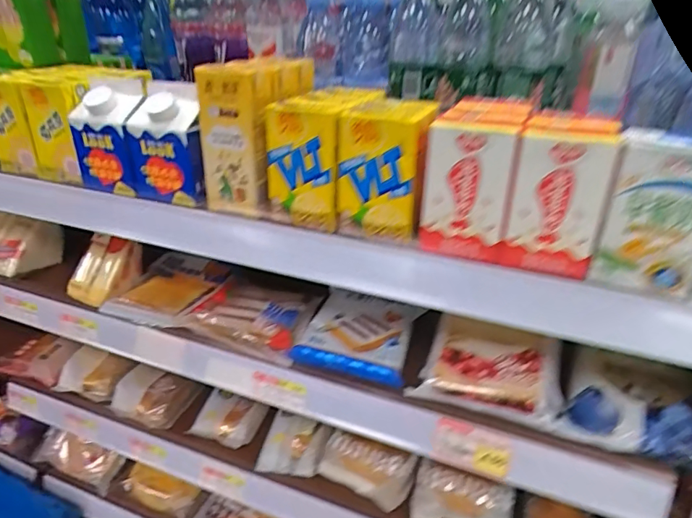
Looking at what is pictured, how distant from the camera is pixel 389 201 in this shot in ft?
1.309

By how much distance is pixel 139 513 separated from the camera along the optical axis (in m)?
0.838

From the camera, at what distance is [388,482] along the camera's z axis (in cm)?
60.3

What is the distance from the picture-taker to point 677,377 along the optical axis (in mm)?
475

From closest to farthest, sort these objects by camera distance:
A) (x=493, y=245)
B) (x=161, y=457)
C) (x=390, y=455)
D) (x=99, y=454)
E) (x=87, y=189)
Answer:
(x=493, y=245)
(x=87, y=189)
(x=390, y=455)
(x=161, y=457)
(x=99, y=454)

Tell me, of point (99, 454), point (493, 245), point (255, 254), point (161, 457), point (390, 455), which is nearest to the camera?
point (493, 245)

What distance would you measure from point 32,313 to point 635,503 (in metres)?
0.707

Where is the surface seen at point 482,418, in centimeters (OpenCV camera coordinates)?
(12.8, 15.0, 46.1)

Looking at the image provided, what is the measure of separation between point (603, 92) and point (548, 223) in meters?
0.287

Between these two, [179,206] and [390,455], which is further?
[390,455]

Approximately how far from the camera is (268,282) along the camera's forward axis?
2.038 feet

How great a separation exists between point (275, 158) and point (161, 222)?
0.128 metres

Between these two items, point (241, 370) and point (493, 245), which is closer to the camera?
point (493, 245)

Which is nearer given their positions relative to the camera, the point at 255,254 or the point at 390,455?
the point at 255,254

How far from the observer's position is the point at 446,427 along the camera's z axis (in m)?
0.471

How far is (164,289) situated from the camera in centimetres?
63.7

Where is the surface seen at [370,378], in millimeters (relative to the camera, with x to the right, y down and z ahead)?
(25, 121, 500)

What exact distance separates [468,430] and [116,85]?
47.1cm

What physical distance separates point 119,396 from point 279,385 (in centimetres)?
33.3

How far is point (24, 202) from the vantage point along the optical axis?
53.0 cm

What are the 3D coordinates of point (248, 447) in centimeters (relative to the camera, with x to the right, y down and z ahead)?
(-13.2, 25.5, 66.6)

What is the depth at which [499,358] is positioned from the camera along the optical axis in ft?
1.527

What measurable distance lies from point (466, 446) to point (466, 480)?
159 millimetres
